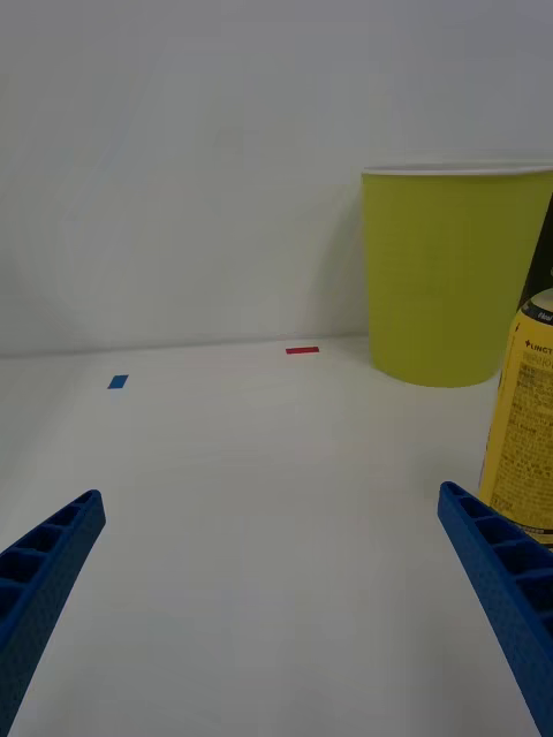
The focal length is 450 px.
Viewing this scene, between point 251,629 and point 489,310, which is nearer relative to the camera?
point 251,629

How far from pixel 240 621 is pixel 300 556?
0.062 meters

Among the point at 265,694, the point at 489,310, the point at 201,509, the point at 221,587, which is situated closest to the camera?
the point at 265,694

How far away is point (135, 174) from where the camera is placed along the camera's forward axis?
549 millimetres

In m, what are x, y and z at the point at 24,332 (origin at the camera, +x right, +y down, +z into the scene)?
(-0.354, -0.055, 0.636)

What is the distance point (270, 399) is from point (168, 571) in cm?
24.4

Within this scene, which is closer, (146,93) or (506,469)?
(506,469)

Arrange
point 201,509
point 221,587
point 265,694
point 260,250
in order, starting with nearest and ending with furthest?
point 265,694 < point 221,587 < point 201,509 < point 260,250

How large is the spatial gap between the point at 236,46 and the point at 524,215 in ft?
1.165

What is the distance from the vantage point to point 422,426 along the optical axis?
0.451 meters

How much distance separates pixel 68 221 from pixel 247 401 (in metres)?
0.326

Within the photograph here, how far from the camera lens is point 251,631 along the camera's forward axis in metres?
0.260

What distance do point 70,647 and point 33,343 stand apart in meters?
0.493

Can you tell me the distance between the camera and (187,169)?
1.802 feet

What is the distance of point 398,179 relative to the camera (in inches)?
16.74

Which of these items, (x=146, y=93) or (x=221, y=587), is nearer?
(x=221, y=587)

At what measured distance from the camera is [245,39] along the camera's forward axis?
1.610 feet

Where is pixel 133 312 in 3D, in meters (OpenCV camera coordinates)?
(-0.198, -0.082, 0.632)

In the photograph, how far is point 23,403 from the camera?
0.536 metres

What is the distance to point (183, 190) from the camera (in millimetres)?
561

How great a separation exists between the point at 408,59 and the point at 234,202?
0.254m

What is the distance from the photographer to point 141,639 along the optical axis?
0.258 m

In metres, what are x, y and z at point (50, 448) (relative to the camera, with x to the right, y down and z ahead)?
(-0.224, 0.078, 0.449)
